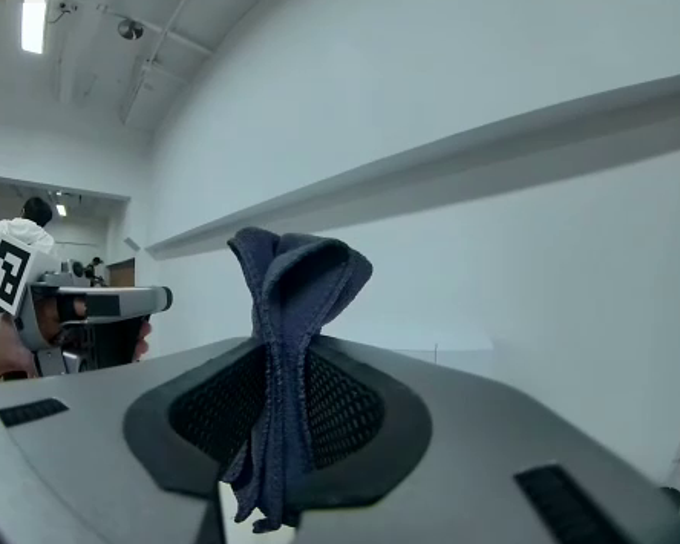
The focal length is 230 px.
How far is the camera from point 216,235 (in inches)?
58.50

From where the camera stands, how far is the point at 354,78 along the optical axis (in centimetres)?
68.3

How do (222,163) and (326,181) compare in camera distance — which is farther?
(222,163)

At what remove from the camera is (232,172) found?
1.089 m

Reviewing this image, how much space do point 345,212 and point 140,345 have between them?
2.819ft

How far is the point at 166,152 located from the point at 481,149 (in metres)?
2.649

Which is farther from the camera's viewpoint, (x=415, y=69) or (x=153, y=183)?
(x=153, y=183)

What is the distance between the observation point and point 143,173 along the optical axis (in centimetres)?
206.1

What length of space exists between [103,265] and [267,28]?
23.668ft

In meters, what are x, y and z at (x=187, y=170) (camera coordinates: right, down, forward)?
(-1.167, -0.758, 1.412)

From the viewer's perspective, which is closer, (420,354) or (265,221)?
(420,354)

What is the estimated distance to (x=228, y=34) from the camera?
1.122 m

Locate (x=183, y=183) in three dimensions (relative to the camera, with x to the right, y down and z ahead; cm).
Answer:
(-123.2, -67.4, 145.6)

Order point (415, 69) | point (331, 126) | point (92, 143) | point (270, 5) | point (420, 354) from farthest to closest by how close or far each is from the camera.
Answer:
point (92, 143) → point (270, 5) → point (331, 126) → point (415, 69) → point (420, 354)

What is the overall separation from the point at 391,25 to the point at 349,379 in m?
1.075

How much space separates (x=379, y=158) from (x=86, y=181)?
3.116 m

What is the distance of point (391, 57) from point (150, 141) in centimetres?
322.9

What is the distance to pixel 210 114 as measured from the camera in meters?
1.232

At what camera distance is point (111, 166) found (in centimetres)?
170.9

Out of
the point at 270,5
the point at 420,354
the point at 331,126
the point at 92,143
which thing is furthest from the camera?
the point at 92,143

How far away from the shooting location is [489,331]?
0.709 meters

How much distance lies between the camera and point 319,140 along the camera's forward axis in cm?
78.7

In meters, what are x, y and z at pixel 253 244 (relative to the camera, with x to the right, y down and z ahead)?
(-0.042, -0.013, 0.107)
